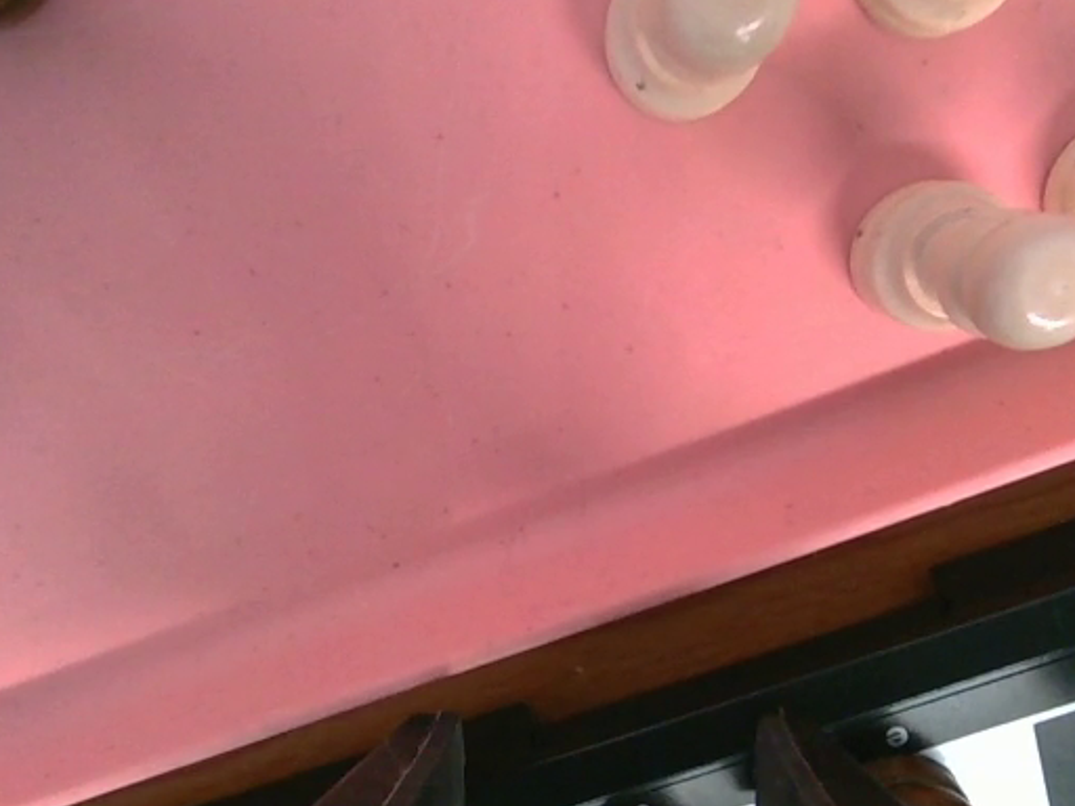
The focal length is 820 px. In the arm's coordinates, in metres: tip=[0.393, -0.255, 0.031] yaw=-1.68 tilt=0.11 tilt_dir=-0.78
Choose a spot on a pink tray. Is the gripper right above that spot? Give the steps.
Pink tray: pixel (378, 364)
Where the gripper would land: (612, 754)
Error right in the image ≈ -0.025 m
Error up in the image ≈ 0.045 m
Image right, in the arm's axes = (cos(yaw), sin(yaw)) = (cos(-1.68), sin(-1.68)) = (-0.109, -0.994)
Image up, in the arm's axes = (-sin(yaw), cos(yaw)) = (0.994, -0.109)
Move = error right * image right + error up * image up = -0.025 * (-0.109, -0.994) + 0.045 * (0.994, -0.109) = (0.047, 0.020) m
New position = tip + move = (0.393, -0.255) + (0.047, 0.020) = (0.440, -0.235) m
Length of the move = sqrt(0.047^2 + 0.020^2) = 0.051 m
Lined up (within 0.02 m)? 0.051 >= 0.02, so no
